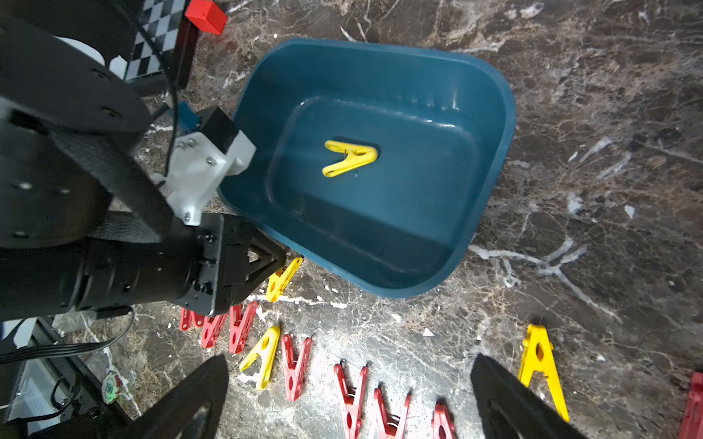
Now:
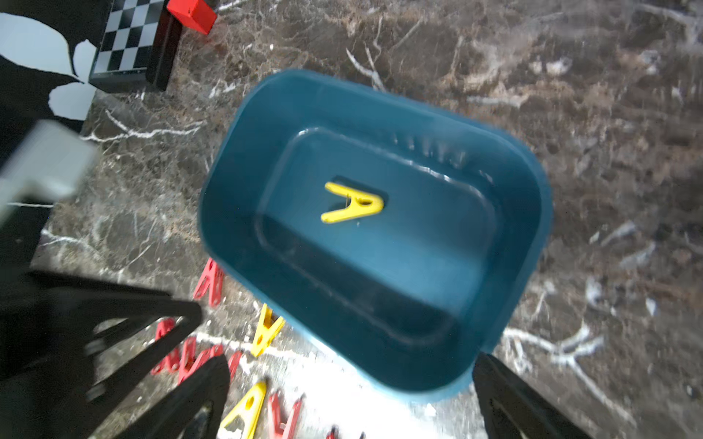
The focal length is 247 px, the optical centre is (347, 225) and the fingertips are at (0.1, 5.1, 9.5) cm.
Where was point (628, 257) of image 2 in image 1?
[605, 170]
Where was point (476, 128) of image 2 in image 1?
[449, 59]
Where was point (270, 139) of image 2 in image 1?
[275, 111]
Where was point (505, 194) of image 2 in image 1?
[483, 123]
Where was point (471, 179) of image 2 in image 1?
[455, 119]
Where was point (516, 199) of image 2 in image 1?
[492, 123]
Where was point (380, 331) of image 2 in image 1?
[379, 264]
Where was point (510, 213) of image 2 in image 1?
[490, 142]
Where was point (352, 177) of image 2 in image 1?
[348, 136]
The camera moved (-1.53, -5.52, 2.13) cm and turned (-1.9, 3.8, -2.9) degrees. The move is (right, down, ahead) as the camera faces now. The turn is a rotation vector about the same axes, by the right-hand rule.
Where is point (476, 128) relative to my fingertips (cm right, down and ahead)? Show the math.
Match in image 1: (449, 59)
Lens distortion: small, but non-square pixels can throw off triangulation
Depth by eye: about 15.0 cm
Right of the camera: about 7.8 cm
Down from the camera: about -5.5 cm
Offset = (right, down, depth) - fingertips = (7.8, -5.5, 15.0) - (0.1, 5.1, 9.5) = (7.7, -10.6, 5.5) cm
Between the fingers? no
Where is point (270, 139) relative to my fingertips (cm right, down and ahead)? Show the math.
Match in image 1: (275, 111)
Lens distortion: small
Corrected for the turn = (275, 111) rotated by (1.9, -3.8, 2.9) degrees = (262, 94)
Parallax in y = 94 - 139 = -45 px
Pixels from centre = 94 - 225 = -131 px
Depth = (focal length * move down - pixels from centre * move ahead) / parallax = (247 * (-5.52) - (-131) * 2.13) / (-45) = (-1363.44 - (-279.03)) / (-45) = -1084.41 / (-45) = 24.1 cm
Right of the camera: about -7.6 cm
Down from the camera: about -7.8 cm
Offset = (right, down, depth) - fingertips = (-7.6, -7.8, 24.1) - (0.1, 5.1, 9.5) = (-7.7, -12.9, 14.6) cm
Between the fingers? no
